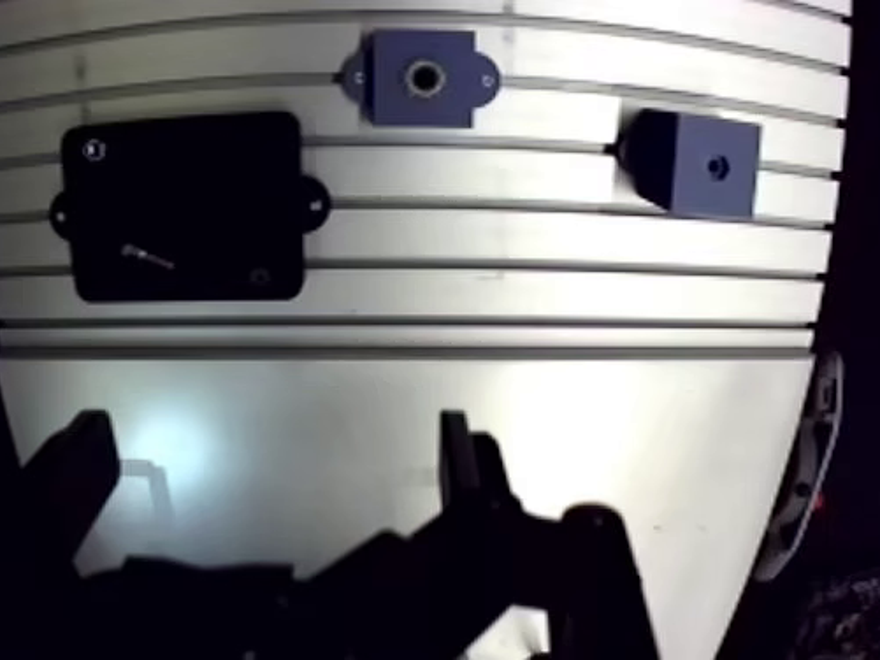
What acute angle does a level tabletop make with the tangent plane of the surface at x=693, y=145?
Roughly 2 degrees.
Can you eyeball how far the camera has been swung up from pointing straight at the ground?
Roughly 19 degrees.
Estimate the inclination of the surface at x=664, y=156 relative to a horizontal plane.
Roughly 81 degrees.
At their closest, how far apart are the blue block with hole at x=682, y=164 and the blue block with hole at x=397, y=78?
Roughly 0.11 m.
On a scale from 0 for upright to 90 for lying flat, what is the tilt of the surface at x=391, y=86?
Roughly 88 degrees.
